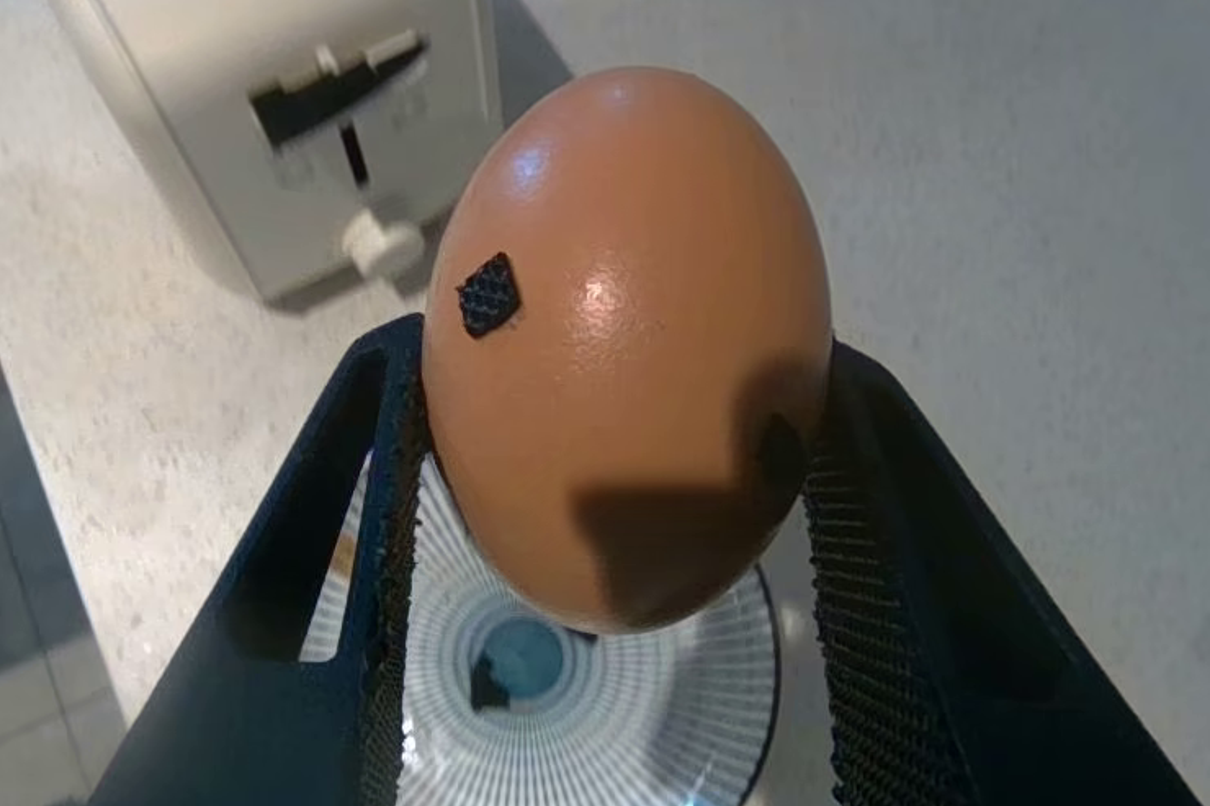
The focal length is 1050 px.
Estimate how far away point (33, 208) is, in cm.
45.4
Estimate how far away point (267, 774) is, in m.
0.07
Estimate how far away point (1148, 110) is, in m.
0.46
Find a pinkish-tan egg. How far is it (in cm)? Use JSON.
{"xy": [627, 345], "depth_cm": 9.1}
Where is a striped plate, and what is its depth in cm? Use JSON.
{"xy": [610, 790], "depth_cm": 37.4}
